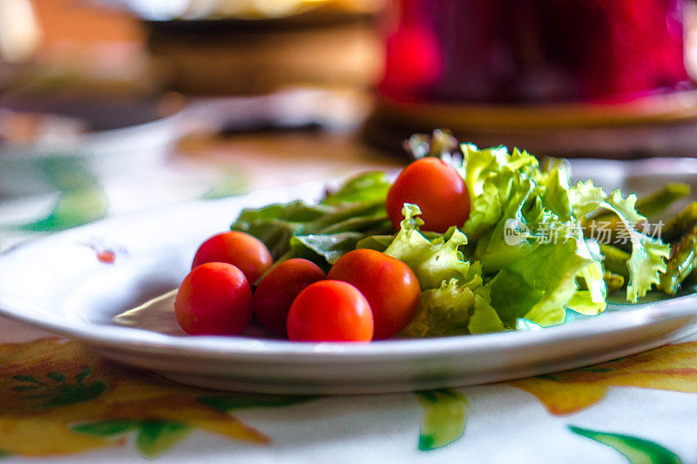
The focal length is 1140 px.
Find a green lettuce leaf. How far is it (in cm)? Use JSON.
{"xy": [313, 226], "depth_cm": 44.1}
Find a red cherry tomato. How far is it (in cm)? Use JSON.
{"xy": [381, 287], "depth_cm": 36.0}
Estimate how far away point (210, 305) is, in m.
0.368
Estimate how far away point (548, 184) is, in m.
0.401
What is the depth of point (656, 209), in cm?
44.7
